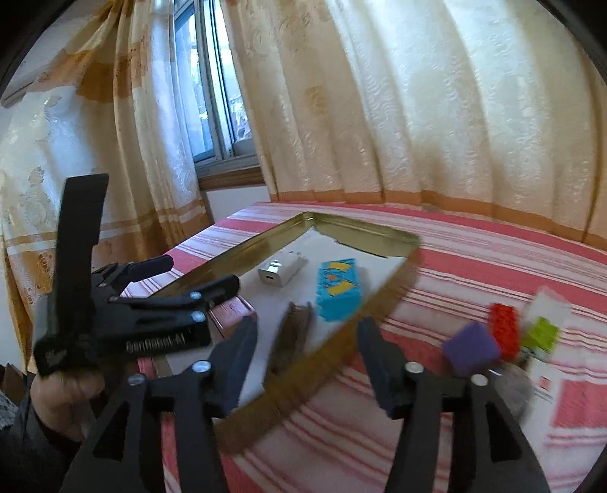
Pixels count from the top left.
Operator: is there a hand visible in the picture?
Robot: yes, part of a hand shows at the lower left, holding the black device.
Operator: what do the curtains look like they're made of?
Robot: shiny patterned fabric
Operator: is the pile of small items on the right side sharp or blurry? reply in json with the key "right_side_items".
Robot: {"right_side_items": "blurry"}
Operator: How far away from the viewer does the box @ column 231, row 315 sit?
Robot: 8.9 inches
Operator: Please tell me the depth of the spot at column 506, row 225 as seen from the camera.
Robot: 13.1 inches
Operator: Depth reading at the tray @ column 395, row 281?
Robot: 8.0 inches
